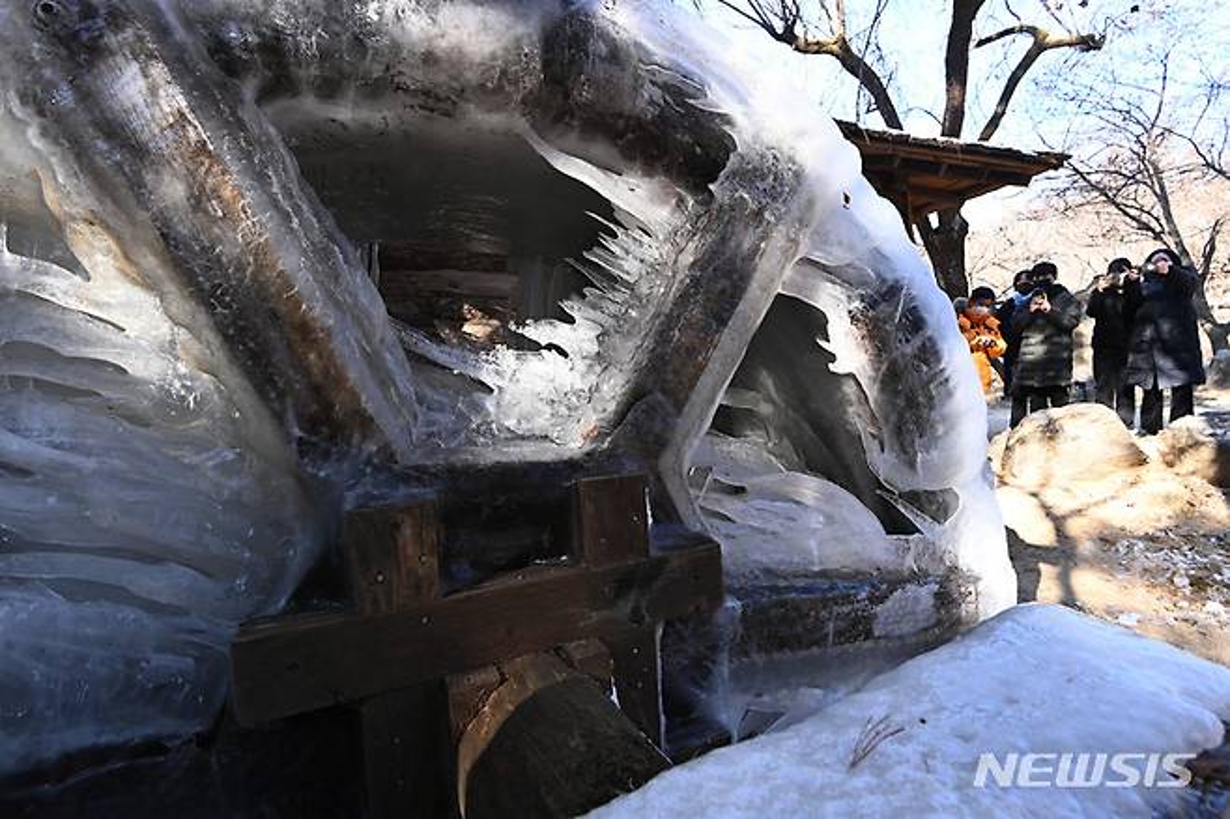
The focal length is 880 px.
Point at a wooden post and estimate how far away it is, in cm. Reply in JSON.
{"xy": [623, 545], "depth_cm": 196.8}
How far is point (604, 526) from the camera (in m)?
1.96
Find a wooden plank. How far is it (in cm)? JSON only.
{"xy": [457, 632], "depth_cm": 182.8}
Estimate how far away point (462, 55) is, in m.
2.08
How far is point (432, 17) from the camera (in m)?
2.03
